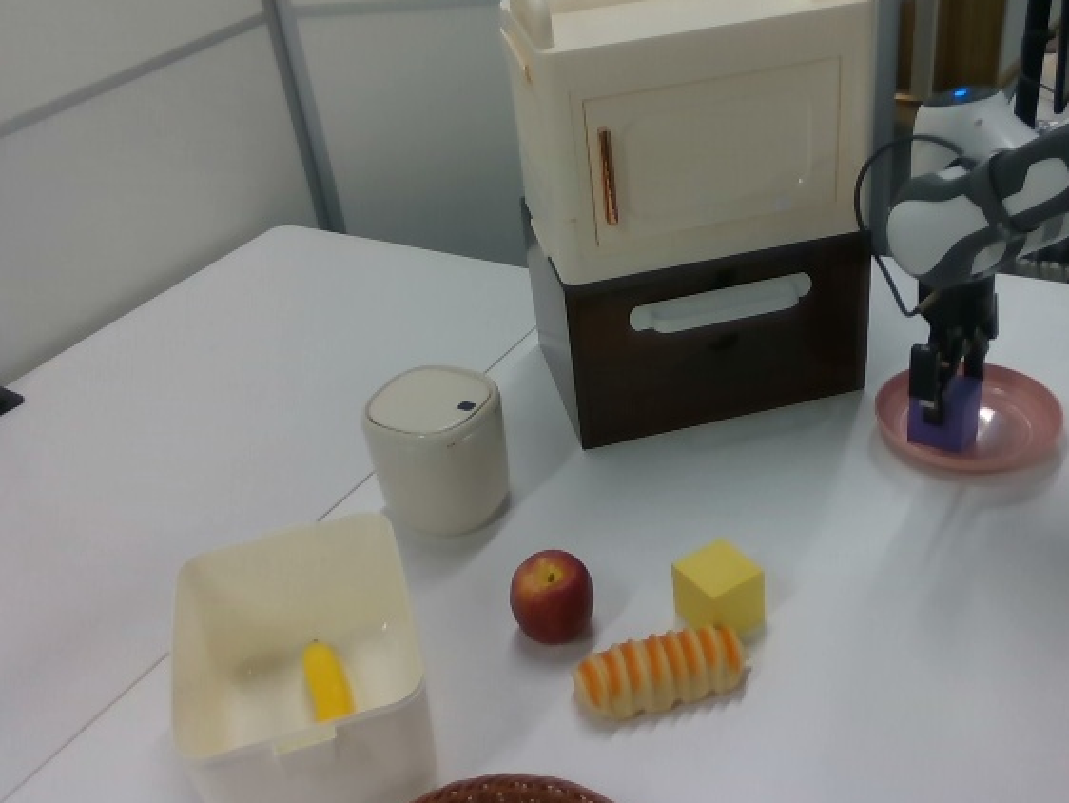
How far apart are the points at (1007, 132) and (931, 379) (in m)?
0.265
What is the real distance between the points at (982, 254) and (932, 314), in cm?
19.9
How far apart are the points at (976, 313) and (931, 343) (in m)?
0.054
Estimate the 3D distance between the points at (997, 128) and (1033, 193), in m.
0.178
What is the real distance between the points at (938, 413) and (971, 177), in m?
0.354
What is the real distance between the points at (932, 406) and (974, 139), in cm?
29.4
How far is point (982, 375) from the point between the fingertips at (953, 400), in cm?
4.7
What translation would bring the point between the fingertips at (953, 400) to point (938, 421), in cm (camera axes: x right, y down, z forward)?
-2.7, 2.1, -3.6
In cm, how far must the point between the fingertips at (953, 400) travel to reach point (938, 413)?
5.1
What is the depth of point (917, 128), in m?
1.092
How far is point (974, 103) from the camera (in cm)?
105.3
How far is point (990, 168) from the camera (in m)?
0.919
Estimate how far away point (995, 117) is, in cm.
104.8
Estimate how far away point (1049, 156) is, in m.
0.865
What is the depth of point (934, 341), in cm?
118.8
